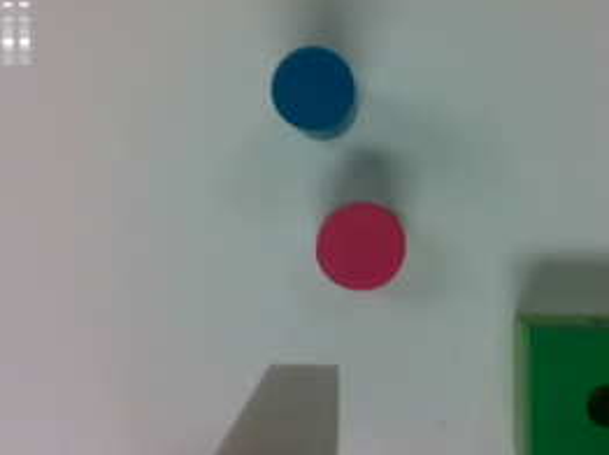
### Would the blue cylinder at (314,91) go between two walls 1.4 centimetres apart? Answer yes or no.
No.

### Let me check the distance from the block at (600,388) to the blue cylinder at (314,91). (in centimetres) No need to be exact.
Roughly 17 centimetres.

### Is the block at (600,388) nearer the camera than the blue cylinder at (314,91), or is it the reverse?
The blue cylinder.

